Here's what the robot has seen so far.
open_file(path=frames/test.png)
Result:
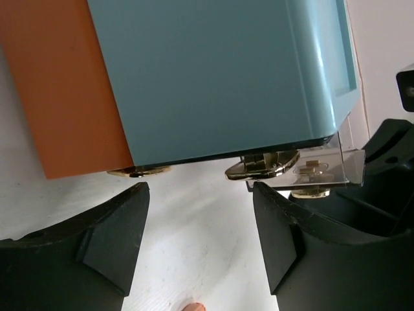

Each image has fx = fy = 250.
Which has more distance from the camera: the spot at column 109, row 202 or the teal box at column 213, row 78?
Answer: the spot at column 109, row 202
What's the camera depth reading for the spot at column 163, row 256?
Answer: approx. 20.6 centimetres
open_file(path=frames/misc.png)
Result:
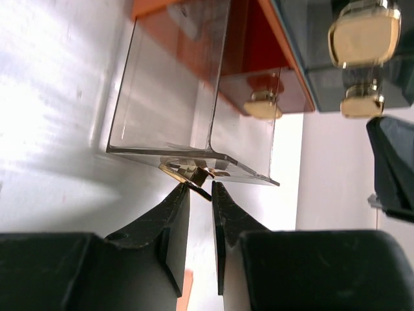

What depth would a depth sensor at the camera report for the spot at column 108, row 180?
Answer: approx. 13.2 centimetres
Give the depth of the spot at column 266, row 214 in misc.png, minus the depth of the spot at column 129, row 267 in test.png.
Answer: 23.4 centimetres
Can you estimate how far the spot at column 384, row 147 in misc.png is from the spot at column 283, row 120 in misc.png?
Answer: approx. 24.9 centimetres
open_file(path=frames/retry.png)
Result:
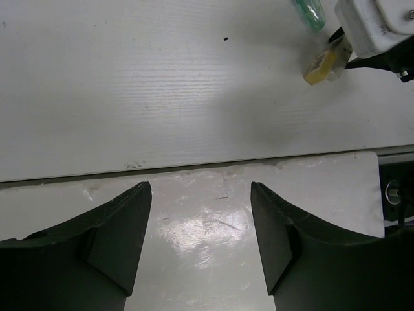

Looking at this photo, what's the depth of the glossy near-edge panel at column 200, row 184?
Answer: approx. 23.3 centimetres
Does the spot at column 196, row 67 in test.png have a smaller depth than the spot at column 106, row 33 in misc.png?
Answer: yes
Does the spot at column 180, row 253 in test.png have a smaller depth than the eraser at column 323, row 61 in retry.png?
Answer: yes
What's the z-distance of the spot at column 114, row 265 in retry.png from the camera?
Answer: approx. 9.5 centimetres
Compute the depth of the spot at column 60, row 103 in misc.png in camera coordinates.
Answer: approx. 11.0 centimetres
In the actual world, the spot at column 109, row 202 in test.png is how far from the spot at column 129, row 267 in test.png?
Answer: approx. 3.3 centimetres
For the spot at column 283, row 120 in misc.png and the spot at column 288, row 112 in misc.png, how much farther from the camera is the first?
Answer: approx. 18.0 centimetres
